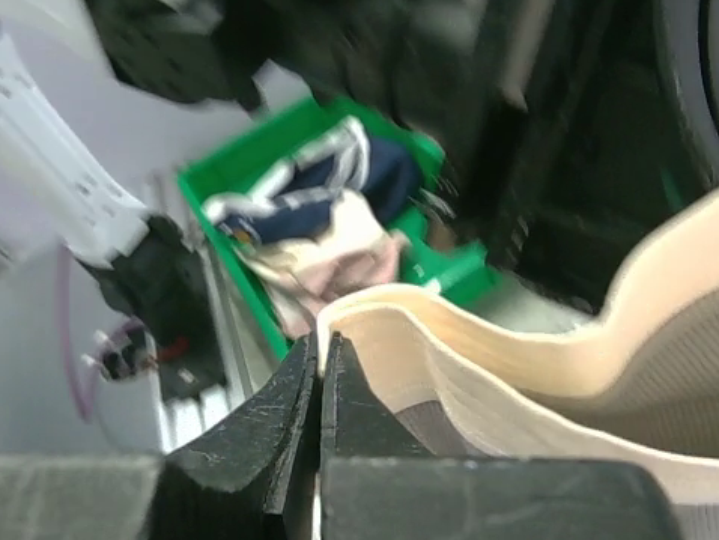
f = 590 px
camera range gap the spot at pixel x=322, y=235 over the spot at pixel x=462, y=358: 47 centimeters
the spot at pixel x=390, y=306 observed depth: 14 centimeters
distance from camera to the spot at pixel x=205, y=164: 72 centimeters
straight-line distance the spot at pixel x=11, y=382 to the spot at pixel x=322, y=235: 40 centimeters
range to the spot at pixel x=292, y=158: 77 centimeters
